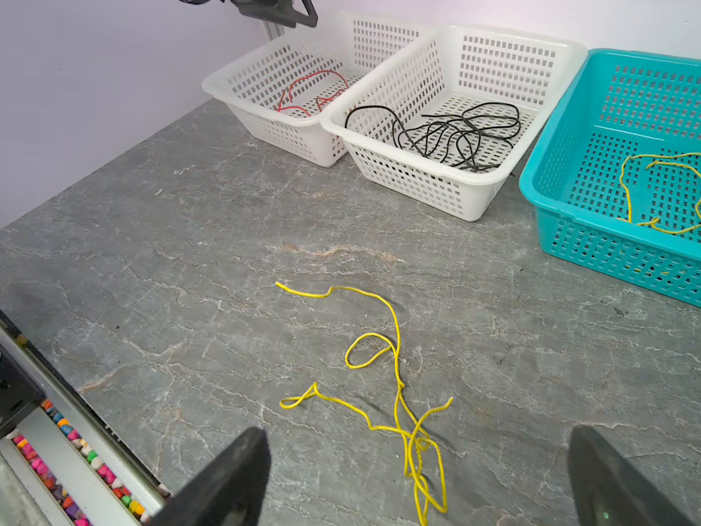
Let me know how far beyond pixel 382,508 pixel 642,121 sits along the viewing direction. Tell me briefly. Answer: With pixel 382,508 set to zero depth, pixel 642,121 sits at 16.1 centimetres.
Let me know how far beyond pixel 410,515 pixel 509,200 sits along the viewing direction. Tell me briefly. Answer: With pixel 410,515 set to zero depth, pixel 509,200 sits at 17.0 centimetres.
Let me know how far beyond pixel 678,369 pixel 572,147 sits along the viewing direction. Tell me briefly. Answer: With pixel 678,369 set to zero depth, pixel 572,147 sits at 15.5 centimetres.
What's the distance from my viewpoint to pixel 3,415? Tell me briefly. Answer: Seen from the camera, pixel 3,415 lies at a depth of 43.8 centimetres.
